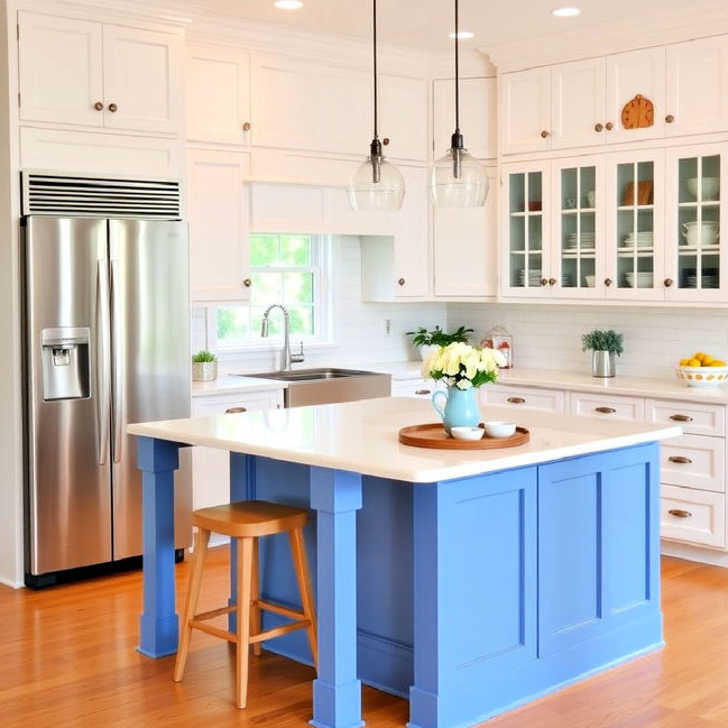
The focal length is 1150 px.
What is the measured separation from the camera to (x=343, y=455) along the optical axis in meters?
3.46

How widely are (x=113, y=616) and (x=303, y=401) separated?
1778 millimetres

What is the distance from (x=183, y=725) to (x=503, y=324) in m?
4.08

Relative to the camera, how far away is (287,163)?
611 centimetres

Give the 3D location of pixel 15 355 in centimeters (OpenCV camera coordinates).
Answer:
(-152, -4, 503)

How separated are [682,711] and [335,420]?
62.1 inches

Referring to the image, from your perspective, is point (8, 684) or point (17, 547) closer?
point (8, 684)

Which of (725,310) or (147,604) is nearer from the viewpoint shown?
(147,604)

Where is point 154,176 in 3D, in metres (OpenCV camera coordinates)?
(-0.98, -0.88, 5.41)

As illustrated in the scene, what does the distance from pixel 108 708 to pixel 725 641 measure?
228cm

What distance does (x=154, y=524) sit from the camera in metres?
4.14

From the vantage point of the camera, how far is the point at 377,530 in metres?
3.87

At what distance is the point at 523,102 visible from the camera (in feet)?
20.9

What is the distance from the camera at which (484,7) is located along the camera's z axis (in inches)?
217

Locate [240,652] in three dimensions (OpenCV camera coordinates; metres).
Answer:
(-0.40, 0.93, 3.74)

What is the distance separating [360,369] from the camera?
6.81 metres

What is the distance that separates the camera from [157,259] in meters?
5.32

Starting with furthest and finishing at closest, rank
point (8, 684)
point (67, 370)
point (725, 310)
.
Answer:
1. point (725, 310)
2. point (67, 370)
3. point (8, 684)

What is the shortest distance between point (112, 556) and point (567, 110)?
10.8ft

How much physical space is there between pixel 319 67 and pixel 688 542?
3120 millimetres

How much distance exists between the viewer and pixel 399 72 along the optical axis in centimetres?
653

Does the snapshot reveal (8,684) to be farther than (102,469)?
No

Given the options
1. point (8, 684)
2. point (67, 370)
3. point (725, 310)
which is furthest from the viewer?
point (725, 310)
